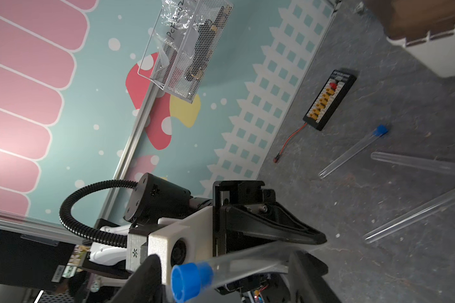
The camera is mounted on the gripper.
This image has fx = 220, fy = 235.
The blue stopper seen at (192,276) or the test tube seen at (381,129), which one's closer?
blue stopper
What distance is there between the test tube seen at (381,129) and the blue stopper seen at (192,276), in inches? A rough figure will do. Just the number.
17
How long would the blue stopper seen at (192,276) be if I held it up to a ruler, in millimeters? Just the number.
22
